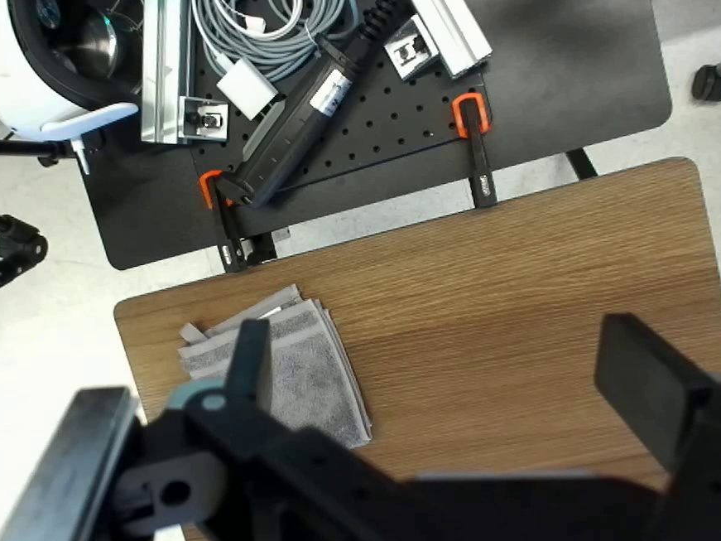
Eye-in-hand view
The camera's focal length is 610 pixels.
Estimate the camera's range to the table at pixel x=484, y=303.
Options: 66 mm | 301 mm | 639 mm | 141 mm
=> 639 mm
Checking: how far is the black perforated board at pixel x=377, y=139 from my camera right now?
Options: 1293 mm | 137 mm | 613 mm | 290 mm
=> 613 mm
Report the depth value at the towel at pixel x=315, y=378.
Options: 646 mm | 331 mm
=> 646 mm
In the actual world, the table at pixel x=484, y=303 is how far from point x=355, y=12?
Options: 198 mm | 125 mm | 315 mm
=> 315 mm
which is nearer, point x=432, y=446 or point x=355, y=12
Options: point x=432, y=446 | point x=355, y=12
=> point x=355, y=12
